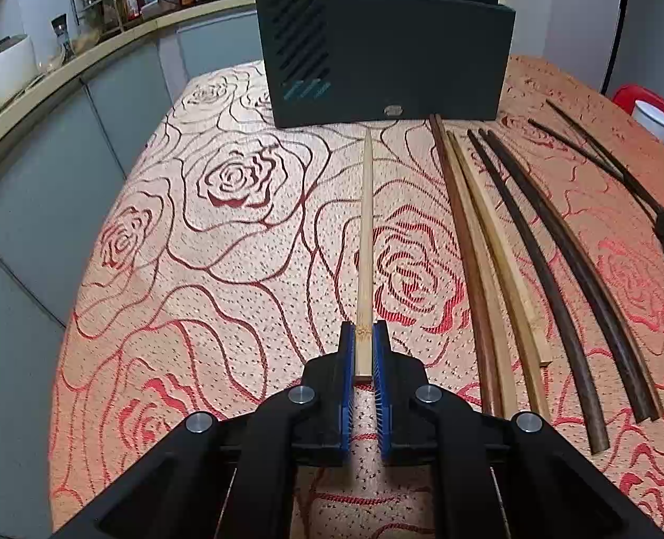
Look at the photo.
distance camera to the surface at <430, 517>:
8.8 centimeters
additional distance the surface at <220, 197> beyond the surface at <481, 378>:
8.9 centimeters
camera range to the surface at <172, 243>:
18.5 centimeters
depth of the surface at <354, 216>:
18.5 centimeters
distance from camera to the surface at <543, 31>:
60.2 centimeters
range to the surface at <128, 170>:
72.8 centimeters
